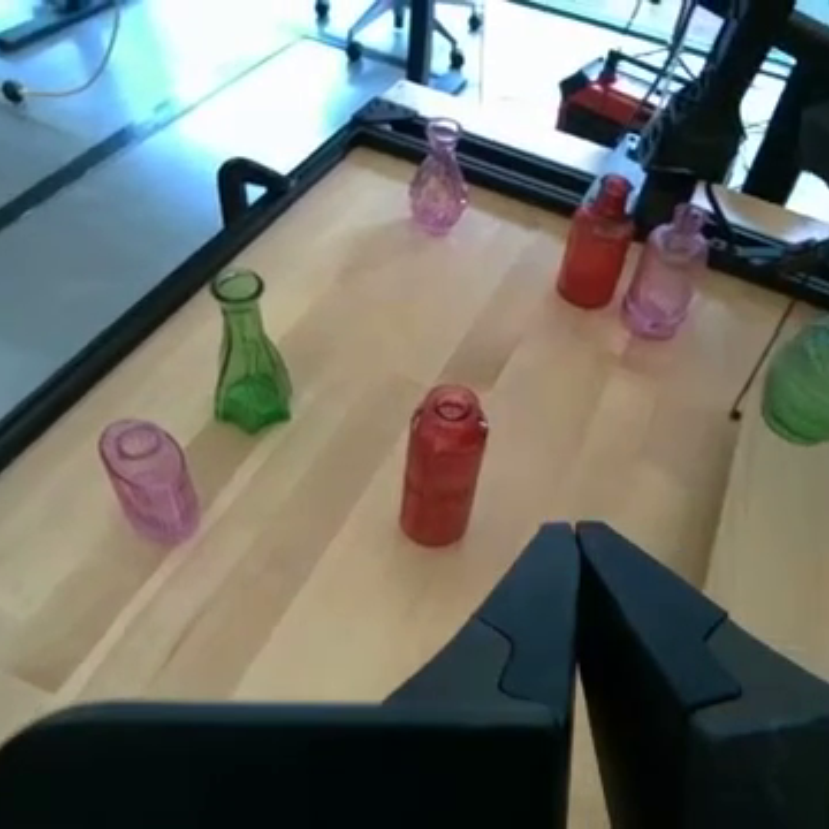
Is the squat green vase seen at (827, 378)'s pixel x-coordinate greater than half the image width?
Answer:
Yes.
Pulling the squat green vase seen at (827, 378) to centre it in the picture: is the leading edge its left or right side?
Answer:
Left.
